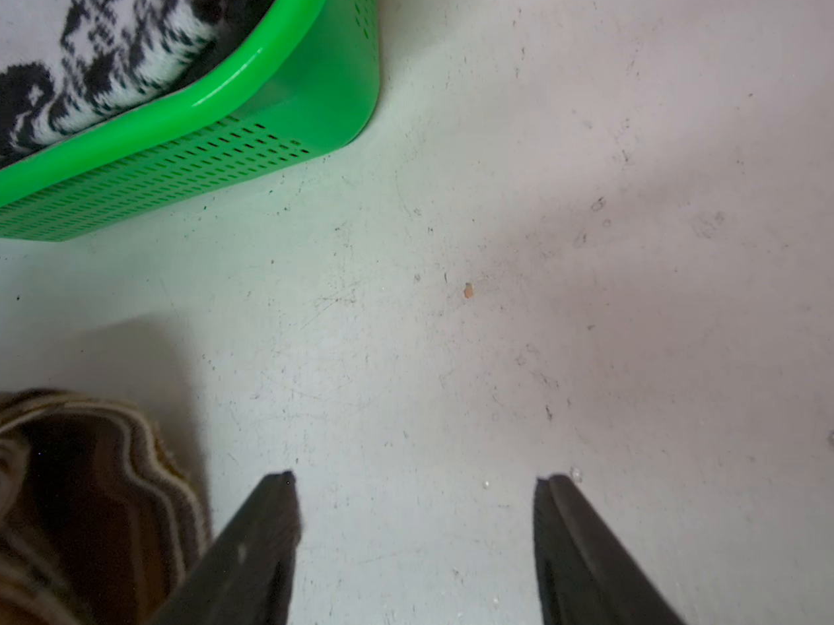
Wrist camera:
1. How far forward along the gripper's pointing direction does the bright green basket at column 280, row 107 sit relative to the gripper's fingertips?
129 mm
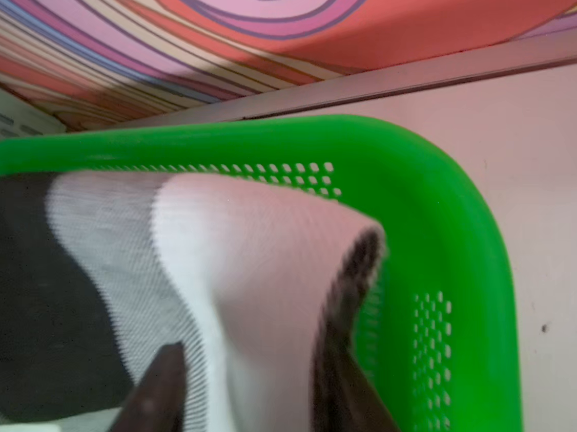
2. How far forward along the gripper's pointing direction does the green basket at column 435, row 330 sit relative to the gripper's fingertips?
36 mm
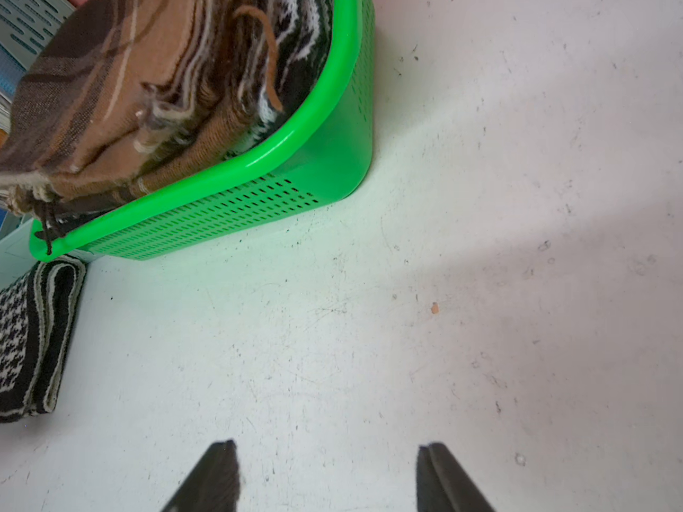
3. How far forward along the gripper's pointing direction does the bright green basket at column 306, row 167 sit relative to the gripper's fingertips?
153 mm
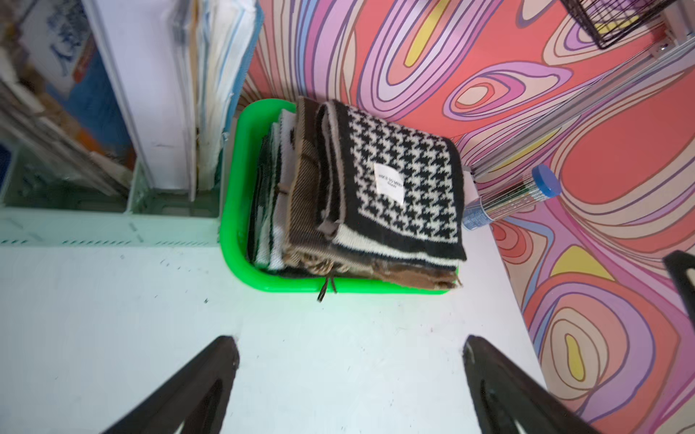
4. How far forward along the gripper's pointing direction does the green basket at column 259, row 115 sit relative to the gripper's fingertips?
316 mm
